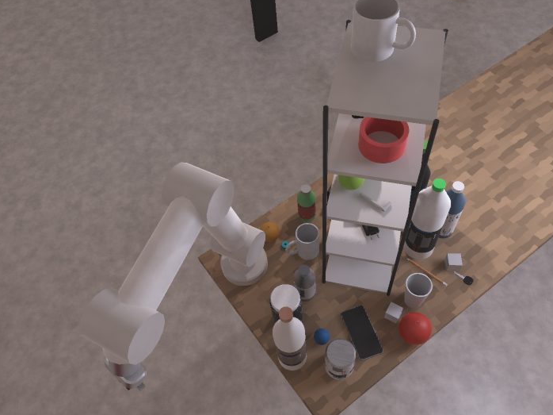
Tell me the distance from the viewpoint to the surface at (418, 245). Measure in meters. 1.4 m
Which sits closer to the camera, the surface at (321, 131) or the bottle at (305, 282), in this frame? the bottle at (305, 282)
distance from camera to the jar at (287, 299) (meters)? 1.2 m
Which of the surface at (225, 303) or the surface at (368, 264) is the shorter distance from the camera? the surface at (368, 264)
